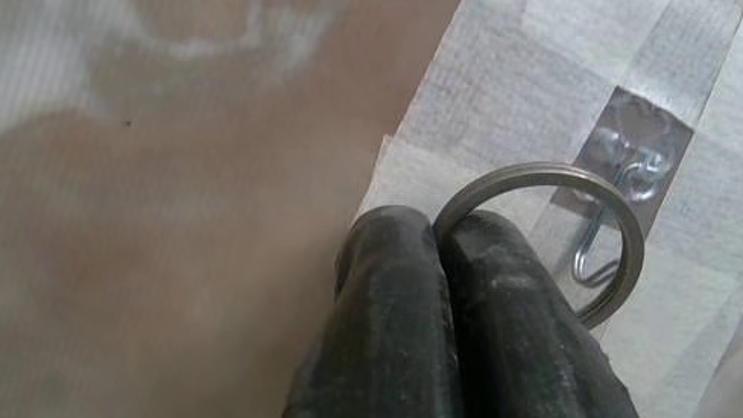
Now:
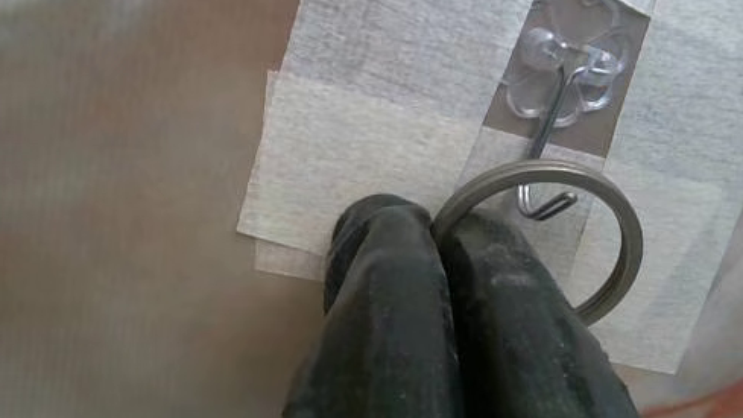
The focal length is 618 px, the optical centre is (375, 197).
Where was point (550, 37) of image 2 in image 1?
[616, 137]
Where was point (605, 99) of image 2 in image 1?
[651, 193]
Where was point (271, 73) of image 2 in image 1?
[386, 138]
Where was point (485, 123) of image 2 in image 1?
[551, 201]
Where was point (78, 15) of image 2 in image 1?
[240, 71]
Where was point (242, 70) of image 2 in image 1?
[363, 132]
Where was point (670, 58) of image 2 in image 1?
[706, 165]
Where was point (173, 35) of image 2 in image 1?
[314, 97]
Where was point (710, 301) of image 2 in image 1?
[715, 379]
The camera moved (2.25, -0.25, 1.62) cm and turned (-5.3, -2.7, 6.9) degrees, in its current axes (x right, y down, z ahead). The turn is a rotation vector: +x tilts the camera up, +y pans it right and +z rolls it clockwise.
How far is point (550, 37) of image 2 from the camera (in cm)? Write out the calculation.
Same point in image 1: (616, 137)
Lens distortion: small
With the camera's turn undone = (616, 137) rotated by (5.3, 2.7, -6.9) degrees = (641, 45)
Disparity in x = 641 - 550 = 91 px
Pixels from centre = 641 - 375 = 266 px
Depth = (focal length · move right - pixels from centre · move ahead) / disparity = (618 · 2.25 - 266 · 1.62) / 91 = (1390.5 - 430.92) / 91 = 959.58 / 91 = 10.5 cm
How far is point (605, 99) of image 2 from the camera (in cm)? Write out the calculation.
Same point in image 1: (651, 193)
Lens distortion: small
With the camera's turn undone = (651, 193) rotated by (5.3, 2.7, -6.9) degrees = (683, 99)
Disparity in x = 683 - 605 = 78 px
Pixels from centre = 683 - 375 = 308 px
Depth = (focal length · move right - pixels from centre · move ahead) / disparity = (618 · 2.25 - 308 · 1.62) / 78 = (1390.5 - 498.96) / 78 = 891.54 / 78 = 11.4 cm
